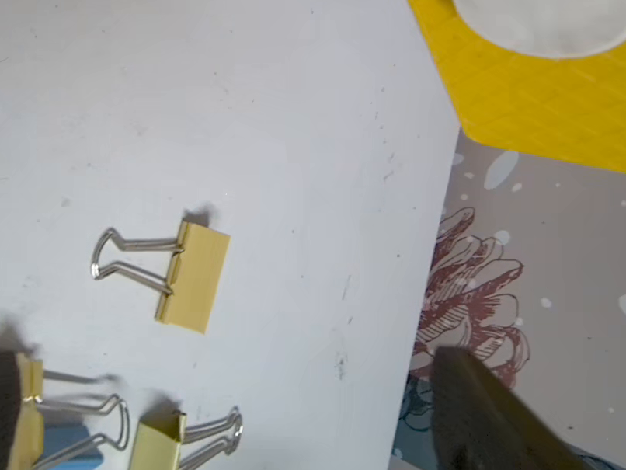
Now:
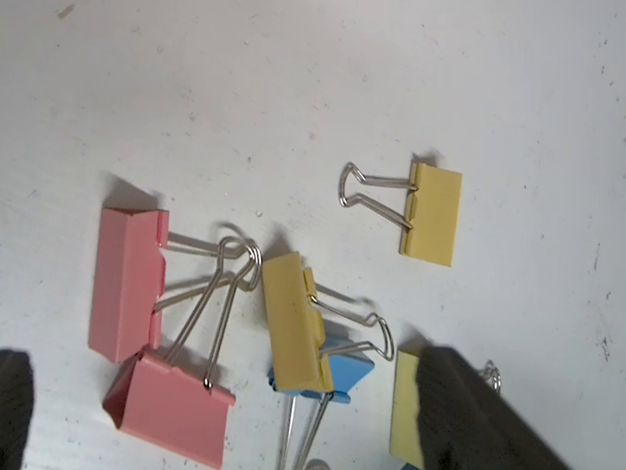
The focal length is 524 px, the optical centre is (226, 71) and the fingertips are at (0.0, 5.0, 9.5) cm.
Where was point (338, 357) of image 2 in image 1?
[57, 467]
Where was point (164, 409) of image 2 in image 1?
out of view
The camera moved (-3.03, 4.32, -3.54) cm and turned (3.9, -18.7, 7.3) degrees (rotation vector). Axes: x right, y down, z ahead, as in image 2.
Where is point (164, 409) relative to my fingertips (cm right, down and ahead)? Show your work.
Match in image 1: out of view, so can't triangulate
Depth ≈ 20.7 cm
Right of the camera ≈ -2.4 cm
Down from the camera ≈ 12.5 cm
From the fingertips = (right, down, depth) − fingertips = (-2.4, 12.5, 20.7) − (0.0, 5.0, 9.5) = (-2.4, 7.5, 11.2) cm
Would closing now pinch that exact spot? no
